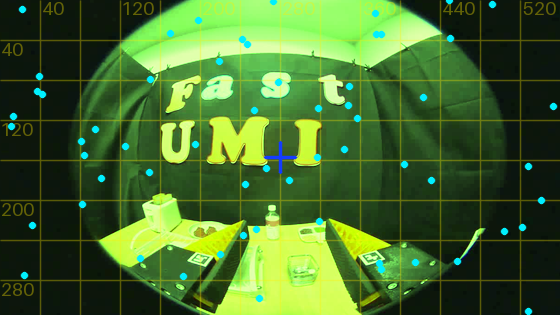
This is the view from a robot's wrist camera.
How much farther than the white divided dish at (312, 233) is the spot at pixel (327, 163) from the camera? Approx. 9.9 inches
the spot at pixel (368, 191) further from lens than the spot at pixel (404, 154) Yes
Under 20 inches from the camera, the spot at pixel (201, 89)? No
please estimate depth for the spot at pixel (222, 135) Approx. 31.8 inches
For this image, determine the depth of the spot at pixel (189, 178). Approx. 31.1 inches
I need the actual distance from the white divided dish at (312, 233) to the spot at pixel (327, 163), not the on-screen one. Approx. 17.9 inches
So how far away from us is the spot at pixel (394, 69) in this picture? Approx. 24.9 inches
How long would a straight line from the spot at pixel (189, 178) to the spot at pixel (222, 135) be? Approx. 14.1 inches
